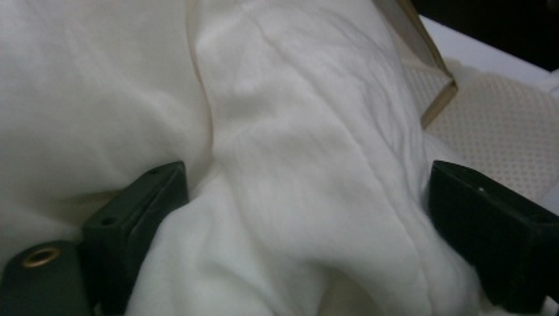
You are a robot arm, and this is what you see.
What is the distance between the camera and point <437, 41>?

11.4 in

